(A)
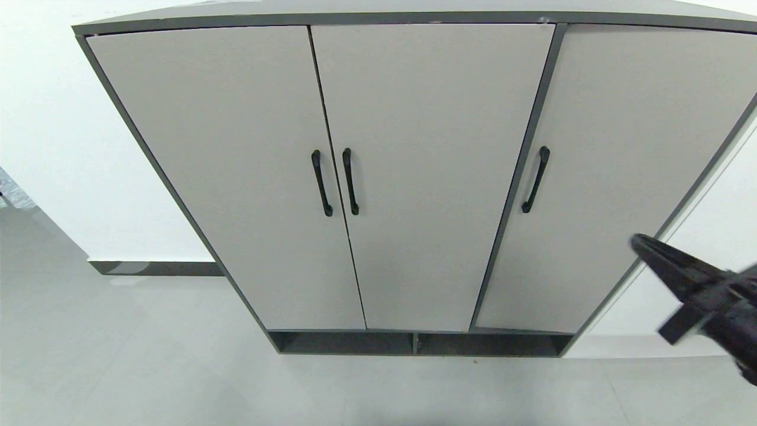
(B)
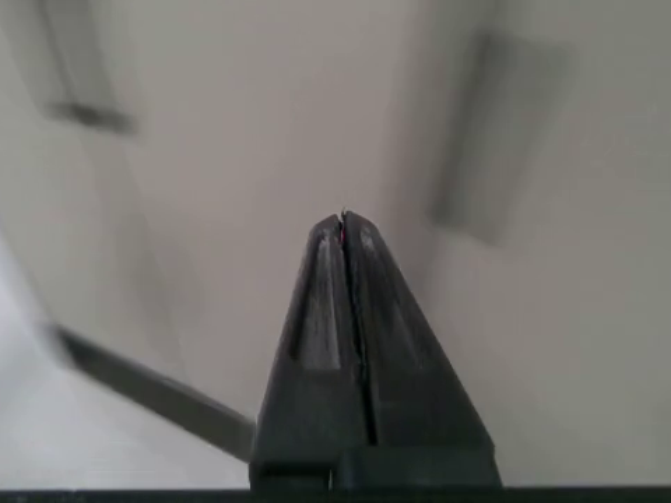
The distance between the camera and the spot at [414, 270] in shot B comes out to 0.190 m.
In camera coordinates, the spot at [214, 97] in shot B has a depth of 0.175 m.
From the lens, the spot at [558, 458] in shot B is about 0.233 m away.
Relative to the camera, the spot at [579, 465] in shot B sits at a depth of 0.231 m.
